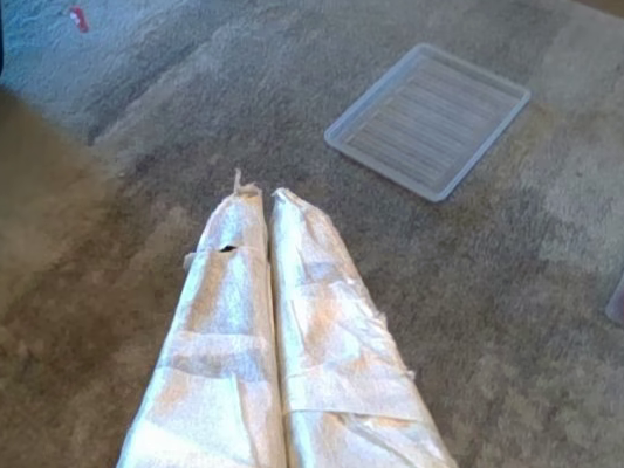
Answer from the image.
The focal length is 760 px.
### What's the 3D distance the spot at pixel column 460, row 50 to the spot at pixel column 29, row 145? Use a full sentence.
Taking depth into account, the spot at pixel column 460, row 50 and the spot at pixel column 29, row 145 are 662mm apart.

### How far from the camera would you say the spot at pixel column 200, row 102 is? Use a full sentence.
By my estimate, the spot at pixel column 200, row 102 is 1078mm from the camera.

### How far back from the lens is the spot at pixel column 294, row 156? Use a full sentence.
The z-distance from the camera to the spot at pixel column 294, row 156 is 1027mm.

